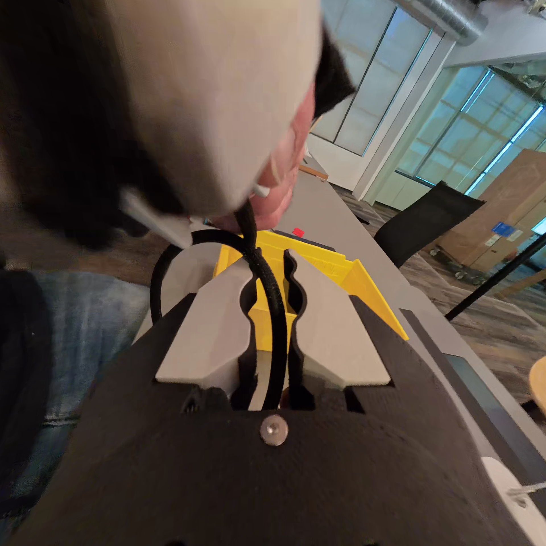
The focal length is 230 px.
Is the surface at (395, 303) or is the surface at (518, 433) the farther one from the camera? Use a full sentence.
When the surface at (395, 303) and the surface at (518, 433) are compared by camera distance, the farther is the surface at (395, 303).
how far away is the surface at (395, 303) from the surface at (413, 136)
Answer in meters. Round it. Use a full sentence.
A straight line from the surface at (413, 136) to the surface at (395, 303) would be 5.15 meters long.
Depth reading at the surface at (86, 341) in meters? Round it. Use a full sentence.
The surface at (86, 341) lies at roughly 0.29 meters from the camera.
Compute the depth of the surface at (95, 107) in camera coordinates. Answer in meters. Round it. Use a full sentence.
The distance from the camera to the surface at (95, 107) is 0.03 meters.
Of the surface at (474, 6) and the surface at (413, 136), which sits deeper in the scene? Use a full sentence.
Out of the surface at (474, 6) and the surface at (413, 136), the one further from the camera is the surface at (413, 136).
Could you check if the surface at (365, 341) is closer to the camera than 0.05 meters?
No
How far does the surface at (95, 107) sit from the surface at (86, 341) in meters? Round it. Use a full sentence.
Going straight from the surface at (86, 341) to the surface at (95, 107) covers 0.35 meters.
